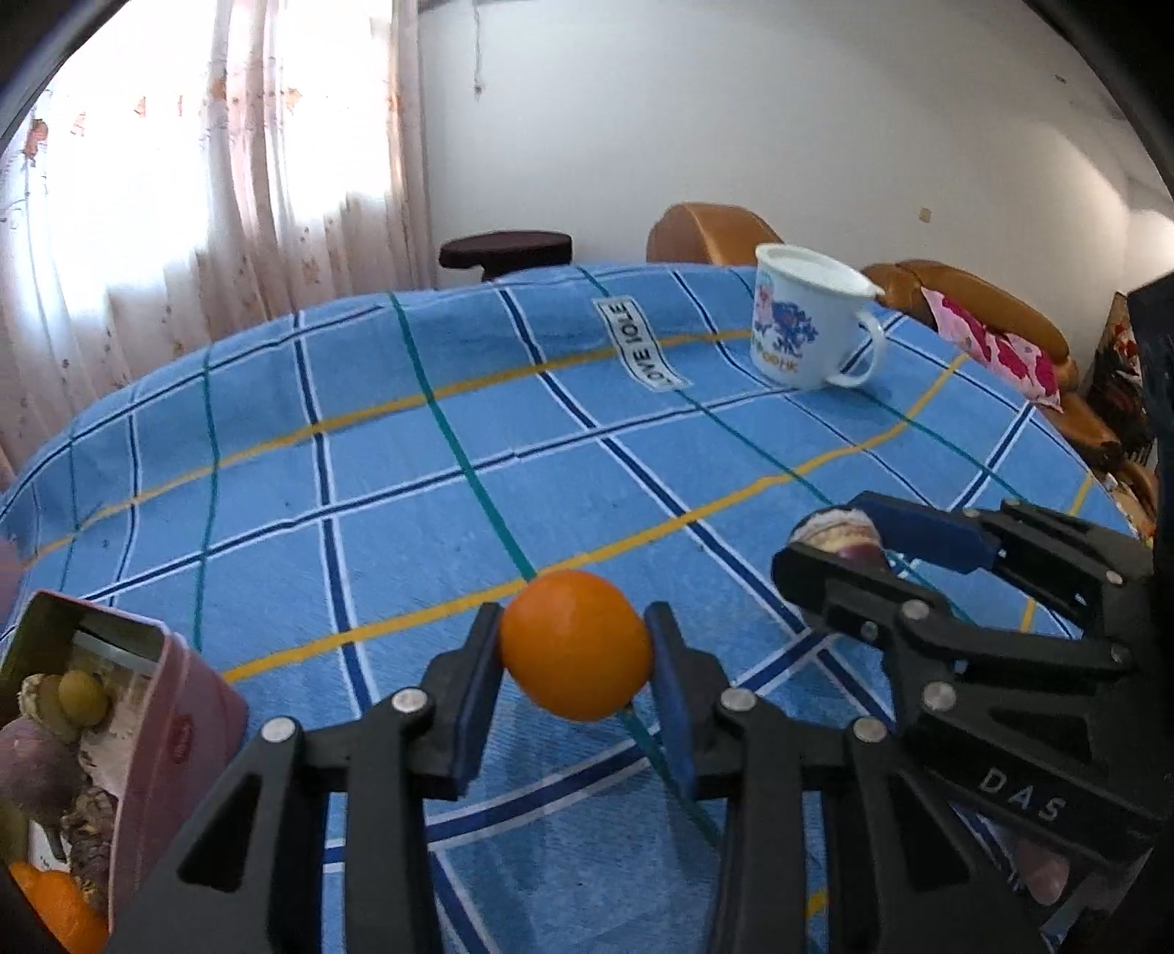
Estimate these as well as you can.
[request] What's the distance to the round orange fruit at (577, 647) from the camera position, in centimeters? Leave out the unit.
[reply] 9.6
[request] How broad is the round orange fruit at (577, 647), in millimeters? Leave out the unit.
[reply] 33
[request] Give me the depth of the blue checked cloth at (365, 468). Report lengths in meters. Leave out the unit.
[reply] 0.226
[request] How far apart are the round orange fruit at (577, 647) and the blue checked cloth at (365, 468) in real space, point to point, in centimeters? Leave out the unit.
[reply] 18.0
